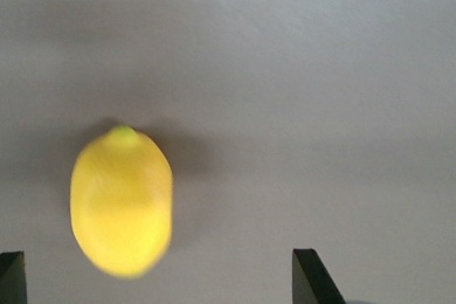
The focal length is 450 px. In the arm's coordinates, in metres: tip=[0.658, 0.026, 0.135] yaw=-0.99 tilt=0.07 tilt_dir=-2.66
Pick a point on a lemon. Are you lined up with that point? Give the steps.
Lemon: pixel (122, 175)
Where the gripper would land: (171, 146)
Error right in the picture ≈ -0.026 m
Error up in the picture ≈ -0.001 m
Picture right, in the arm's axes = (cos(yaw), sin(yaw)) = (cos(-0.99), sin(-0.99)) = (0.549, -0.836)
Picture up, in the arm's axes = (-sin(yaw), cos(yaw)) = (0.836, 0.549)
Move = error right · picture right + error up · picture up = -0.026 · (0.549, -0.836) + (-0.001) · (0.836, 0.549) = (-0.015, 0.021) m
Target = tip + move = (0.658, 0.026) + (-0.015, 0.021) = (0.643, 0.047) m
Length of the move = √((-0.015)² + 0.021²) = 0.026 m
Lined up (within 0.02 m)? 0.026 ≥ 0.02, so no
